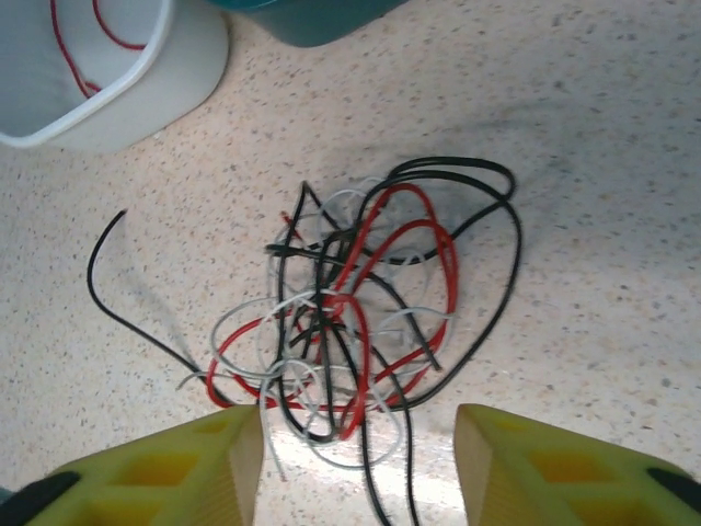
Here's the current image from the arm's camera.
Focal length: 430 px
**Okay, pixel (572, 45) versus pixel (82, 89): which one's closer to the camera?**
pixel (572, 45)

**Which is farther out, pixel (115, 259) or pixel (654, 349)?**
pixel (115, 259)

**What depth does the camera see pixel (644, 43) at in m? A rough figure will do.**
0.19

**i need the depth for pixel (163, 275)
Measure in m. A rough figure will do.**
0.29

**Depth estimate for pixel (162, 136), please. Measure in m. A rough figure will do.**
0.29

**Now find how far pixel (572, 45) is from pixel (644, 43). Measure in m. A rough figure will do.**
0.03

